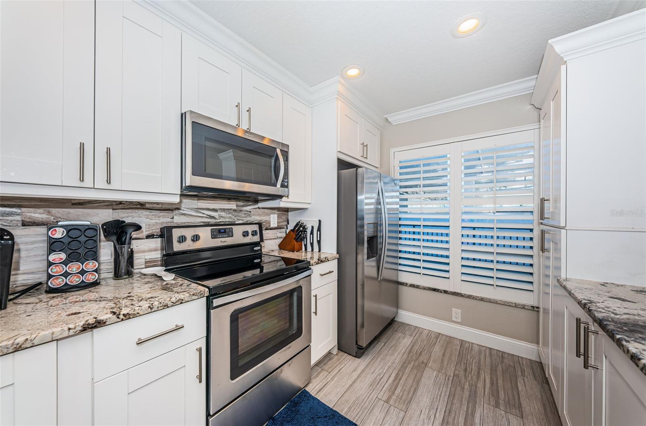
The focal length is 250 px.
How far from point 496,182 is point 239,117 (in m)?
2.37

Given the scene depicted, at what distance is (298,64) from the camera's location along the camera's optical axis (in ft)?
6.59

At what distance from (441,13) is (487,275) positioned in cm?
223

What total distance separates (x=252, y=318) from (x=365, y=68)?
205cm

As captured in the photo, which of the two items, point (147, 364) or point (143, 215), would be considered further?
point (143, 215)

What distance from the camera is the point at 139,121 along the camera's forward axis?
1.31 m

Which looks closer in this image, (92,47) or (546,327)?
(92,47)

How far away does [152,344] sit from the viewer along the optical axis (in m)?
1.06

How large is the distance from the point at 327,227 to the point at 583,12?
2184 millimetres

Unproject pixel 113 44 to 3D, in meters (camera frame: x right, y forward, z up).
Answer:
(-1.01, 1.21, 0.81)

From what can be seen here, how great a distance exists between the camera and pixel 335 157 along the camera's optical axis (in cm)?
230

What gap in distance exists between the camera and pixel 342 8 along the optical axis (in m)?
1.45

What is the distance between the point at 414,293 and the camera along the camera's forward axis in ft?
9.46

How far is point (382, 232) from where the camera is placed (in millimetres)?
2471

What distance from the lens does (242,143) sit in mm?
1716

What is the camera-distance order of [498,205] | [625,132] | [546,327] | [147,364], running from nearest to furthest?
[147,364], [625,132], [546,327], [498,205]

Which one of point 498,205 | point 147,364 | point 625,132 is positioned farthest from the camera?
point 498,205

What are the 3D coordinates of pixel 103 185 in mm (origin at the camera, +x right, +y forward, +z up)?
(-1040, 1181, 131)

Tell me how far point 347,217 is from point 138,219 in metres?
1.53

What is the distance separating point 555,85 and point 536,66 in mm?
629

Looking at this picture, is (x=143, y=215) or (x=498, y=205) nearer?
(x=143, y=215)

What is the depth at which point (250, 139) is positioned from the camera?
1.76m

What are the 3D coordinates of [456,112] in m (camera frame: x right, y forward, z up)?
(1.41, 2.64, 1.07)
